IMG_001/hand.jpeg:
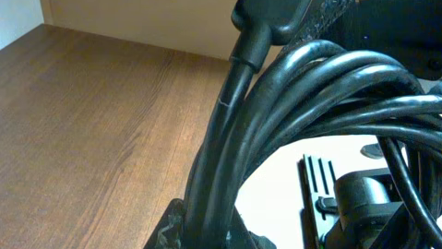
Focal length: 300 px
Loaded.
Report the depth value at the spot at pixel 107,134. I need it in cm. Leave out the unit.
56.8
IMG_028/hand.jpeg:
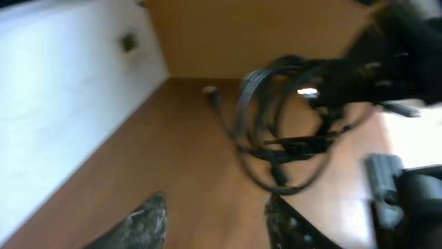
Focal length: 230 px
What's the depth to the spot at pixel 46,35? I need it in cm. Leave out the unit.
53.6
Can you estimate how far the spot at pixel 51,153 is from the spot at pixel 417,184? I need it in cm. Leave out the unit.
74.8
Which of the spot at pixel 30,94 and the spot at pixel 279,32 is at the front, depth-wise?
spot at pixel 30,94
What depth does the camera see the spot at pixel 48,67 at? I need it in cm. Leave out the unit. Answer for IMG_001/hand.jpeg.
69.8
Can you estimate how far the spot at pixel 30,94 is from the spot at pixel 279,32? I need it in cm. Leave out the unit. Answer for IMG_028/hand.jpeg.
72.5
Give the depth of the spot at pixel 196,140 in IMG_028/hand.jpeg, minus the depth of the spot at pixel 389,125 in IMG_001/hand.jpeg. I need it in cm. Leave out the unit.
56.7
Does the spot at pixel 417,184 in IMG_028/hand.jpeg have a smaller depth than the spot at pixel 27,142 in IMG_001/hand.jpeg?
Yes.
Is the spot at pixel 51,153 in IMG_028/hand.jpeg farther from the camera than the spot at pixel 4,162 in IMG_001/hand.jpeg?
Yes.
